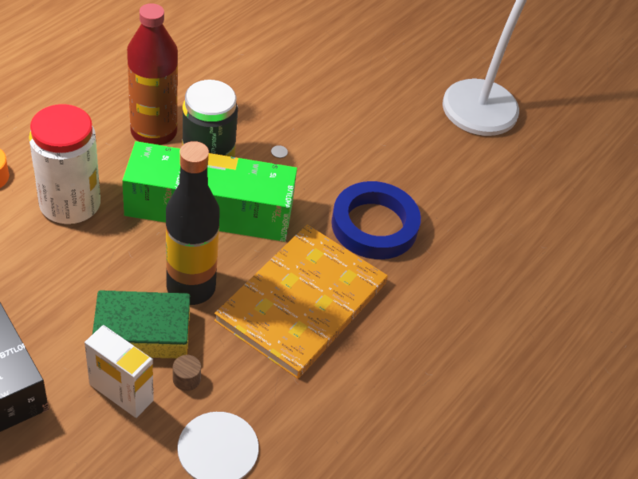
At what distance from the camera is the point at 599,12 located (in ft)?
5.610

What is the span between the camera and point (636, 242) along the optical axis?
1387mm

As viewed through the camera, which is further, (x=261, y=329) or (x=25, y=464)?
(x=261, y=329)

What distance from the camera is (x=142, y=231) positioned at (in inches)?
51.41

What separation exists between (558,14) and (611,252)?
1.650ft

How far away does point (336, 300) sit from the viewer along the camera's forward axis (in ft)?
4.101

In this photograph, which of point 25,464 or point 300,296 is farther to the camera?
point 300,296

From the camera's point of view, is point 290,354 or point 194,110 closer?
point 290,354

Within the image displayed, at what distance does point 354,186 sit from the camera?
136.3 cm

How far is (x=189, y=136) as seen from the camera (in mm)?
1316

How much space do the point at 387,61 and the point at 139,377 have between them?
0.701 meters

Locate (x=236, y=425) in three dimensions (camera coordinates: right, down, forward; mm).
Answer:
(-91, 205, 1139)

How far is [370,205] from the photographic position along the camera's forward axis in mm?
1377

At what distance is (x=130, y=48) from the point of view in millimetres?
1303

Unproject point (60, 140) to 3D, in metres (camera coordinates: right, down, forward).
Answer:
(-0.299, -0.114, 1.196)

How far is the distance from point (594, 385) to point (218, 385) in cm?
44.5

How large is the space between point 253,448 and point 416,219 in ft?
1.262
